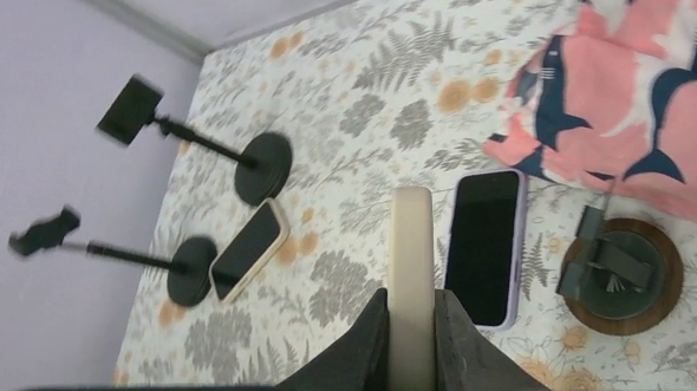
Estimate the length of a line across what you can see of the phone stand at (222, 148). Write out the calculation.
Actual size ~ 21.8 cm
Edges: (116, 99), (286, 179)
Size in the image = sqrt((286 - 116)**2 + (179 - 99)**2) = 188 px
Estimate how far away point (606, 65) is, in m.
0.399
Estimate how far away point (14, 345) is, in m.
0.767
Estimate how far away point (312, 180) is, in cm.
66.9
